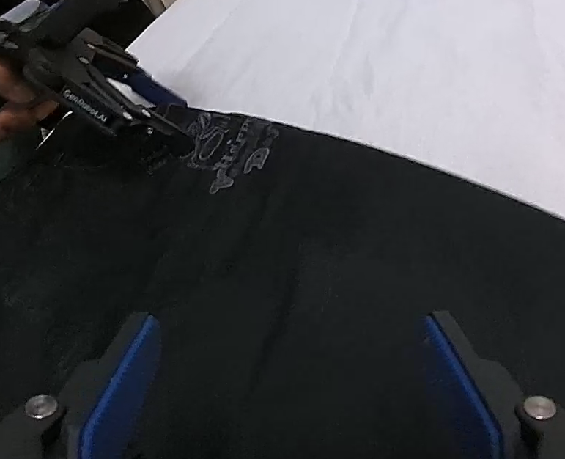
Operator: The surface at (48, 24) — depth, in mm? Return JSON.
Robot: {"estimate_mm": 252}
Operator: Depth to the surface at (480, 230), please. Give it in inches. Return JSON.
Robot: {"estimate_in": 8.3}
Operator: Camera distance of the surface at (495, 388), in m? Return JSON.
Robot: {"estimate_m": 0.082}
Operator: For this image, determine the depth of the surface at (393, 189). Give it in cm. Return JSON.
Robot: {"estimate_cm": 24.2}
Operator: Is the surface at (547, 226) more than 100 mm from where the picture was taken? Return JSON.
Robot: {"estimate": true}
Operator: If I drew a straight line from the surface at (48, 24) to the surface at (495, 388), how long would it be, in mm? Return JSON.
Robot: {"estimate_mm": 315}
